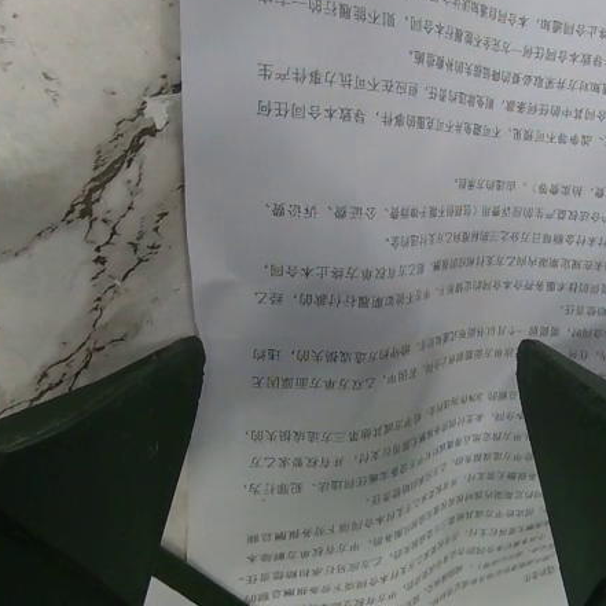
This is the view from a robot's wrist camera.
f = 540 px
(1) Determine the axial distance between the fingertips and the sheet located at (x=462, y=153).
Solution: Looks like 2.5 inches.
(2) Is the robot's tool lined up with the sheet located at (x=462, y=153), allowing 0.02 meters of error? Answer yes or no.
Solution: no
